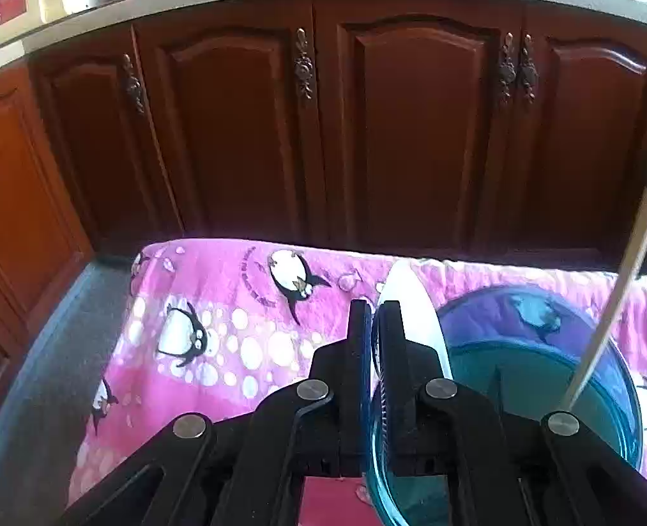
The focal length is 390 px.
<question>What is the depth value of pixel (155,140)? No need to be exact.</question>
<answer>85cm</answer>
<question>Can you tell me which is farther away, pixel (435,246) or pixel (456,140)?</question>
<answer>pixel (435,246)</answer>
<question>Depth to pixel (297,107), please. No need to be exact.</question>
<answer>76cm</answer>
